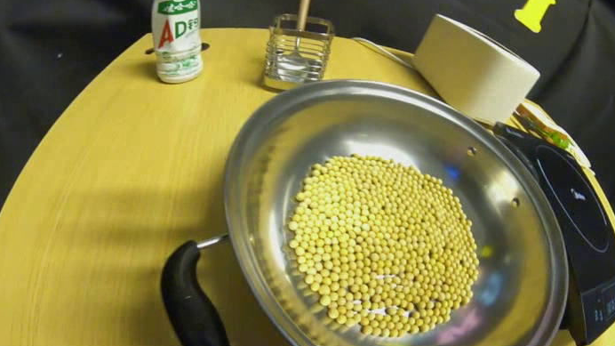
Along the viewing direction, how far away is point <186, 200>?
Around 21.2 cm.
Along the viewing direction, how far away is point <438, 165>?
Around 26.8 cm.
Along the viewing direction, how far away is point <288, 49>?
Around 31.7 cm.
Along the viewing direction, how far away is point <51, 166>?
Around 20.7 cm.
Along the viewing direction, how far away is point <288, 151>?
Around 21.2 cm.
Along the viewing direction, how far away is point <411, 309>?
Around 17.0 cm.
